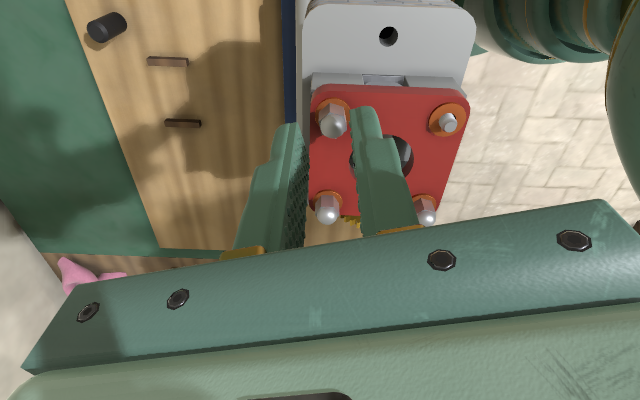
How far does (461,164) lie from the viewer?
4.712 ft

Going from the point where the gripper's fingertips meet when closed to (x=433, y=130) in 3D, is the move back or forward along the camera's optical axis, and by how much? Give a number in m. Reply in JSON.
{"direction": "forward", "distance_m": 0.034}

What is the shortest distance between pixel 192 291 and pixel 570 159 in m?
1.719

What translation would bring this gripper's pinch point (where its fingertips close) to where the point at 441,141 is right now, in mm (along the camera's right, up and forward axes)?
(64, 4, 40)

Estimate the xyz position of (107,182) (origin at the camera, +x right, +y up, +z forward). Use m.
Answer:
(-0.322, 0.027, 0.520)

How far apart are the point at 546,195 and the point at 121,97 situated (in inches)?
66.22

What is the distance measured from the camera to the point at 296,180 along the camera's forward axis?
0.122 metres

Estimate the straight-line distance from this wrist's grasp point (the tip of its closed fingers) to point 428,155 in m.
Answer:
0.075

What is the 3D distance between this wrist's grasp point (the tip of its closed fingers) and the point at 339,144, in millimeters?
44

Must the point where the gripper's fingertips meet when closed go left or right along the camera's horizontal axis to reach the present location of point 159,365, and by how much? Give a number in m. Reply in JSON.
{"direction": "left", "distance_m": 0.030}

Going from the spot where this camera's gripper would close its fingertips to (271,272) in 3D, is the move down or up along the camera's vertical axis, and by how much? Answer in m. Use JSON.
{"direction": "down", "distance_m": 0.042}

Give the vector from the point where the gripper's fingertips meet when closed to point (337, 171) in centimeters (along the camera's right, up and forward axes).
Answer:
(0.7, -1.1, 5.5)

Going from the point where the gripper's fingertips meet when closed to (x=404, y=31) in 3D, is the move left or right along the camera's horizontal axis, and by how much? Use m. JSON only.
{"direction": "right", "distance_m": 0.043}

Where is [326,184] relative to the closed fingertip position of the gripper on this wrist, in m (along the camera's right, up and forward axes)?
(0.000, -0.019, 0.061)

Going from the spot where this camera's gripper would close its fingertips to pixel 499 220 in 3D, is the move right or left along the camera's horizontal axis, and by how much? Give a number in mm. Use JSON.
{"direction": "right", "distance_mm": 29}

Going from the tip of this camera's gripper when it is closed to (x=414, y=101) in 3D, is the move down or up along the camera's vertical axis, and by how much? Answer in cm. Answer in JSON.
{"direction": "up", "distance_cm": 2.2}

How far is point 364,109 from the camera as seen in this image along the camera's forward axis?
0.137 metres

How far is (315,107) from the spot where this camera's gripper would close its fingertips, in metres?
0.036

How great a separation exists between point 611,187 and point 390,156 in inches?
73.68

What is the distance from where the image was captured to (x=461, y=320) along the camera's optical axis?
52 mm
